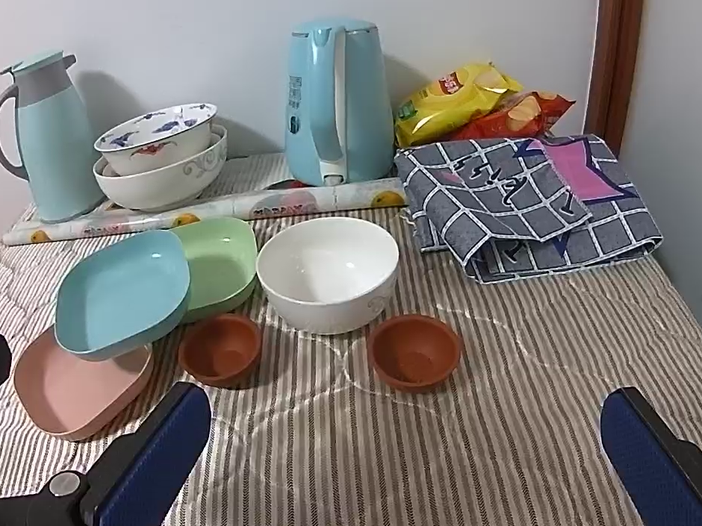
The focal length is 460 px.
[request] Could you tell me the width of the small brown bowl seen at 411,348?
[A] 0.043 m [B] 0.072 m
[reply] [B] 0.072 m
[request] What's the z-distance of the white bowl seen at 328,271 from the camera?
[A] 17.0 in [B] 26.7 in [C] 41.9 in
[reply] [A] 17.0 in
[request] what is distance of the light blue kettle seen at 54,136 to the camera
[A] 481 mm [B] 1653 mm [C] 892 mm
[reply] [A] 481 mm
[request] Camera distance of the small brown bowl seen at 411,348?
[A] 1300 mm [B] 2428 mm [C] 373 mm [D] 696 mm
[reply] [C] 373 mm
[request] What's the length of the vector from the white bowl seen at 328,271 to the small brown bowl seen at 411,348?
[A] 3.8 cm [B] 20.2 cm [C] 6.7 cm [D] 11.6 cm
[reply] [D] 11.6 cm
